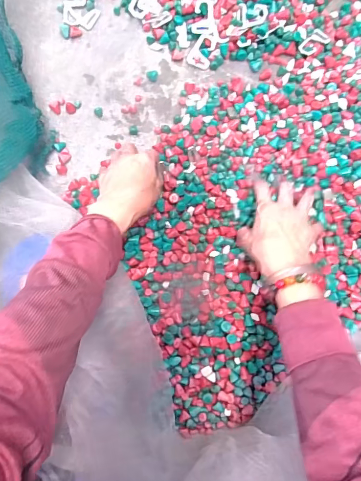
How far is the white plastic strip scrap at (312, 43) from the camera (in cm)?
53.2
